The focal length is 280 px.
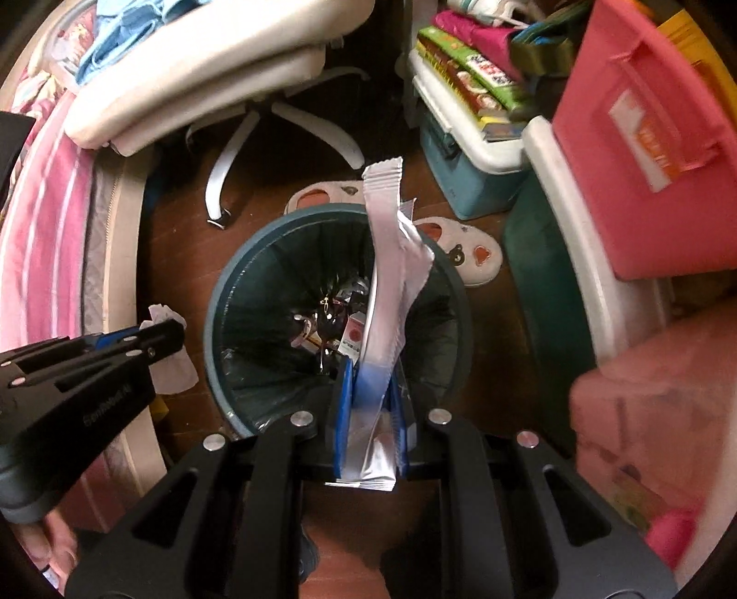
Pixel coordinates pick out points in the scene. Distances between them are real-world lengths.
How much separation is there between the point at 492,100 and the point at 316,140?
1.585 feet

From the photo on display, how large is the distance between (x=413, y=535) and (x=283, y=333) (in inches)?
20.58

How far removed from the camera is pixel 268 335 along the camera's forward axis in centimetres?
37.1

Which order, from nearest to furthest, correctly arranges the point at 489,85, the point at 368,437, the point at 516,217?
1. the point at 368,437
2. the point at 489,85
3. the point at 516,217

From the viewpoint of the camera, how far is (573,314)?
0.326m

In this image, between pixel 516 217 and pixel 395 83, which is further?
pixel 395 83

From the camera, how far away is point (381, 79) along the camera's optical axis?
67.1 cm

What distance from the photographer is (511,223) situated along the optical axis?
0.465 metres

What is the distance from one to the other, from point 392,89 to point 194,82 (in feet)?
2.090

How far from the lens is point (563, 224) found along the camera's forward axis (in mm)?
249

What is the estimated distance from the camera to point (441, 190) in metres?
0.591

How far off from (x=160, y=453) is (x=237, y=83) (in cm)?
60.3

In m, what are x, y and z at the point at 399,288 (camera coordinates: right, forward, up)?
(0.011, 0.100, 0.002)

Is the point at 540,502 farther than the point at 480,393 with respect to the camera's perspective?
No

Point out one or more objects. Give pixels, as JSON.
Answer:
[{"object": "tissue", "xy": [177, 375]}]

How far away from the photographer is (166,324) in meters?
0.129

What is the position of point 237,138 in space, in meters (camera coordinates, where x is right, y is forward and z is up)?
(-0.298, 0.527, 0.355)

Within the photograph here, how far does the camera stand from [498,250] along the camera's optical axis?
0.524 meters
